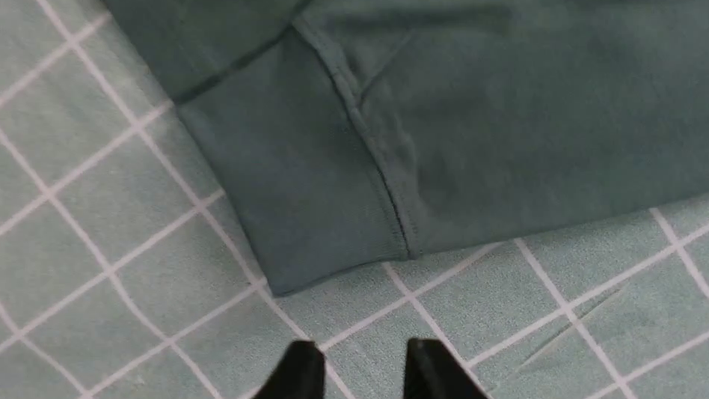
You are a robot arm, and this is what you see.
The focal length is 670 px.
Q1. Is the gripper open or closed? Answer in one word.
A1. Open

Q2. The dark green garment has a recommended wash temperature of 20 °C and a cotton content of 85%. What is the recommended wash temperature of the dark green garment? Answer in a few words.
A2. 20 °C

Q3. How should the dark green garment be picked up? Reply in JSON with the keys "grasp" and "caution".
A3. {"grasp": "pinch a fold or edge of the fabric gently", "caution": "avoid catching the surface underneath"}

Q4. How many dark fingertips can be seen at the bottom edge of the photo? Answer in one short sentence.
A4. There are two dark fingertips at the bottom edge.

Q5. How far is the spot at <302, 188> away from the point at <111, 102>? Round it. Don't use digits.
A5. Eight centimetres

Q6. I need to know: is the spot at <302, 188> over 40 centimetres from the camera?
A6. No

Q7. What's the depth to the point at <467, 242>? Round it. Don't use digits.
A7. Twenty-six centimetres

